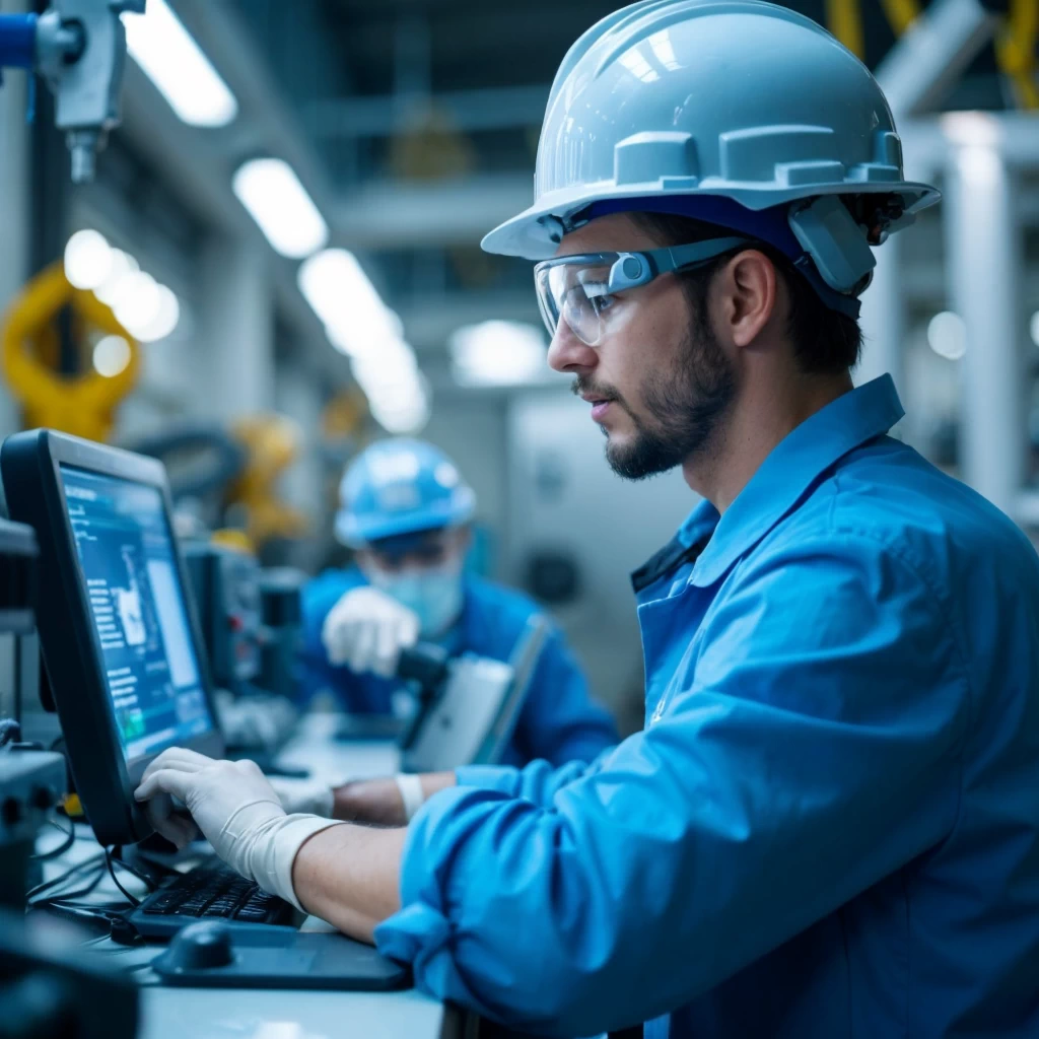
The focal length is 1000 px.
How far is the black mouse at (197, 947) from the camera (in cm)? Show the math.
Endpoints: (153, 963), (232, 957)
Physical size ~ 6.2 cm
Apparent size = sqrt((232 - 153)**2 + (963 - 957)**2) = 79 px
Distance = focal length * physical size / apparent size = 1000 * 6.2 / 79 = 78.5 cm
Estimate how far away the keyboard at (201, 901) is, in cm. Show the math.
Endpoints: (128, 923), (290, 905)
Physical size ~ 15.4 cm
Apparent size = sqrt((290 - 128)**2 + (923 - 905)**2) = 163 px
Distance = focal length * physical size / apparent size = 1000 * 15.4 / 163 = 94.5 cm
